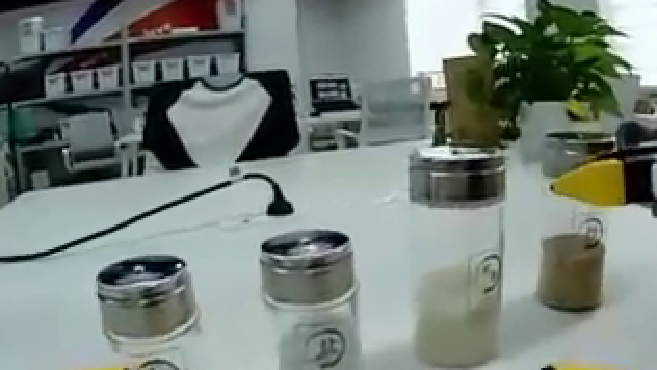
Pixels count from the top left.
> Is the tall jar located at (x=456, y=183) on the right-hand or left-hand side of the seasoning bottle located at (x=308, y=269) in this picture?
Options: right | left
right
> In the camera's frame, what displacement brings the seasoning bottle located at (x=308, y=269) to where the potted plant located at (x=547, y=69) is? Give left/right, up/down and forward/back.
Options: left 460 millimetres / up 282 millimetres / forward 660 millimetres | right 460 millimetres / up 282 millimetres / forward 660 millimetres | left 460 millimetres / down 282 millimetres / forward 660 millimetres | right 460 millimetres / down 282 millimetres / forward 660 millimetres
right 460 millimetres / up 282 millimetres / forward 660 millimetres
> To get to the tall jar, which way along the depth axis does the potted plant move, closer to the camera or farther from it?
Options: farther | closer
closer
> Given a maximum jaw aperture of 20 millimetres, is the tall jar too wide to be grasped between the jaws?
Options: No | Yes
Yes
